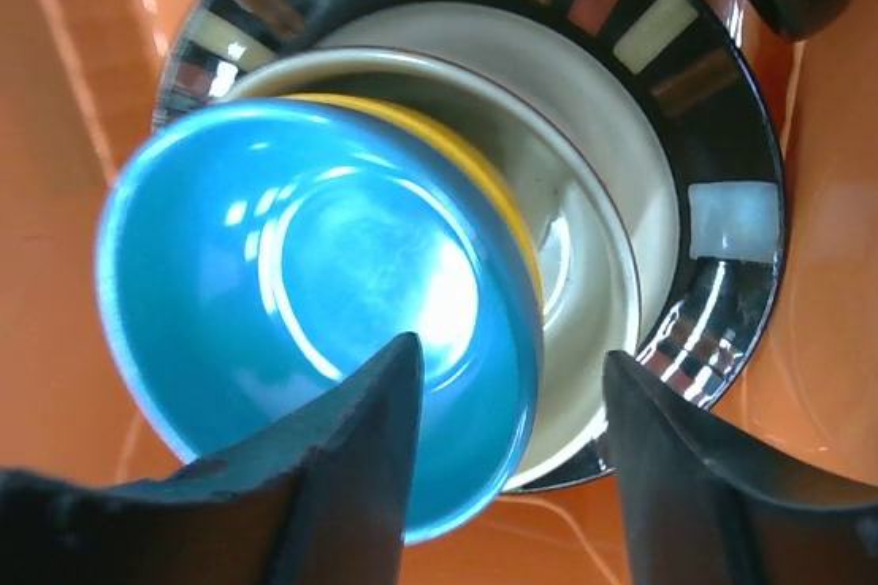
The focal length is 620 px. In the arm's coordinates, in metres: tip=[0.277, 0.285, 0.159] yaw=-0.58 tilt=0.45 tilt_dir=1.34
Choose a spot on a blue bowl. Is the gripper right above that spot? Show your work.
Blue bowl: pixel (279, 235)
Spot straight below the gripper: (543, 241)
Gap right in the picture ≈ -0.070 m
Gap up in the picture ≈ 0.017 m
Picture right, in the arm's axes = (cos(yaw), sin(yaw)) = (cos(-0.58), sin(-0.58)) = (0.836, -0.548)
Picture up, in the arm's axes = (-sin(yaw), cos(yaw)) = (0.548, 0.836)
Move = gap right × picture right + gap up × picture up = -0.070 × (0.836, -0.548) + 0.017 × (0.548, 0.836) = (-0.049, 0.053) m
New position = tip + move = (0.277, 0.285) + (-0.049, 0.053) = (0.228, 0.338) m
Length of the move = √((-0.049)² + 0.053²) = 0.072 m
Lined up (within 0.02 m)? 0.072 ≥ 0.02, so no
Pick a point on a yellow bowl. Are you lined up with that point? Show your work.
Yellow bowl: pixel (446, 140)
Spot straight below the gripper: (543, 241)
Gap right in the picture ≈ -0.016 m
Gap up in the picture ≈ 0.049 m
Picture right, in the arm's axes = (cos(yaw), sin(yaw)) = (cos(-0.58), sin(-0.58)) = (0.836, -0.548)
Picture up, in the arm's axes = (-sin(yaw), cos(yaw)) = (0.548, 0.836)
Move = gap right × picture right + gap up × picture up = -0.016 × (0.836, -0.548) + 0.049 × (0.548, 0.836) = (0.013, 0.050) m
New position = tip + move = (0.277, 0.285) + (0.013, 0.050) = (0.290, 0.335) m
Length of the move = √(0.013² + 0.050²) = 0.052 m
Lined up (within 0.02 m)? 0.052 ≥ 0.02, so no
